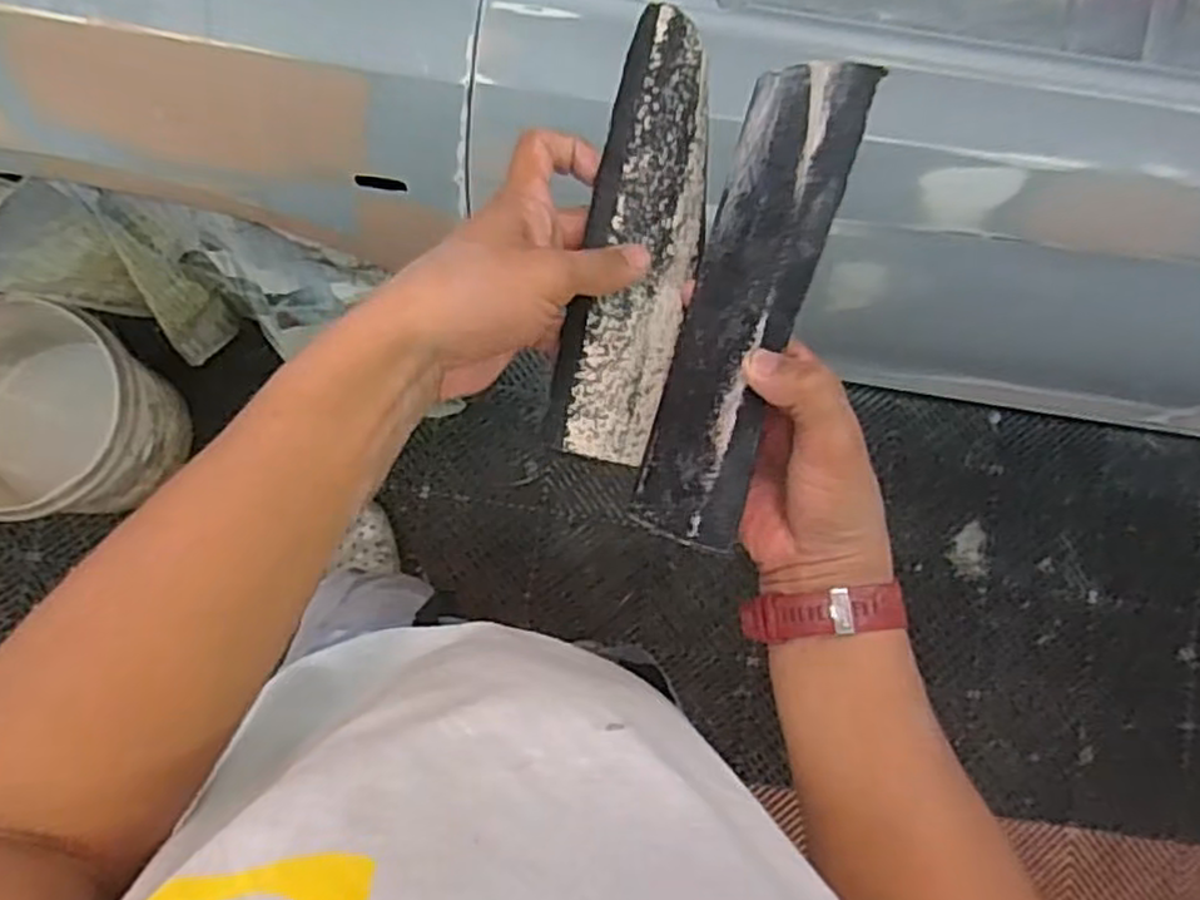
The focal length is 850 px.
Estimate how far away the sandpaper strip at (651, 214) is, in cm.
43.5
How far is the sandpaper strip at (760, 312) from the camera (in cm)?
41.4
